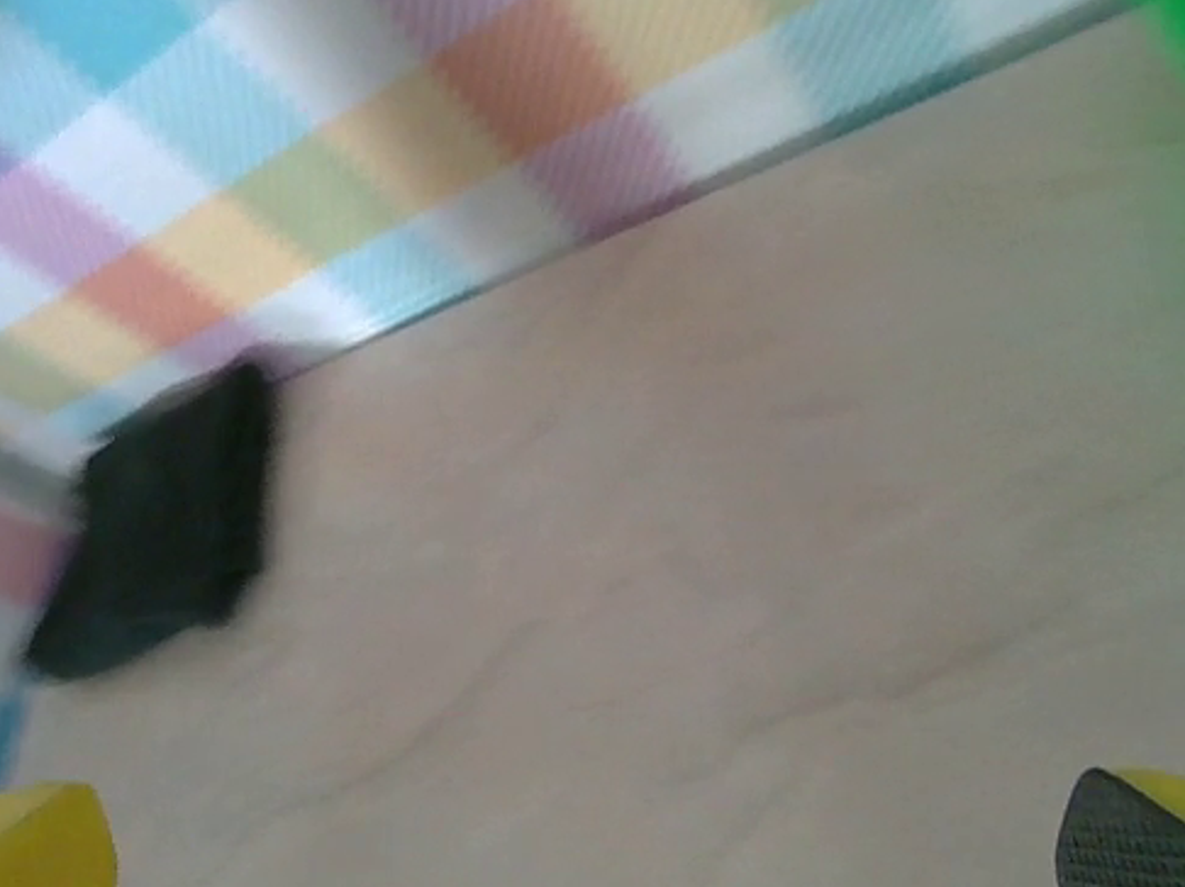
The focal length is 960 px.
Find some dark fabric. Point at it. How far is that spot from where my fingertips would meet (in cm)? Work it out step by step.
Where the fingertips would meet: pixel (584, 827), depth ≈ 9.3 cm
Dark fabric: pixel (167, 559), depth ≈ 69.8 cm
Ahead = object depth − fingertip depth = 69.8 − 9.3 = 60.5 cm
Right of the fingertips ≈ -29.5 cm
Down from the fingertips ≈ 3.3 cm
Distance = √(ahead² + right² + down²) = √(60.5² + (-29.5)² + 3.3²) = 67.4 cm
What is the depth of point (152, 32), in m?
0.534
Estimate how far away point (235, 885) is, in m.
0.569
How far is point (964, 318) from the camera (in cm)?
46.9
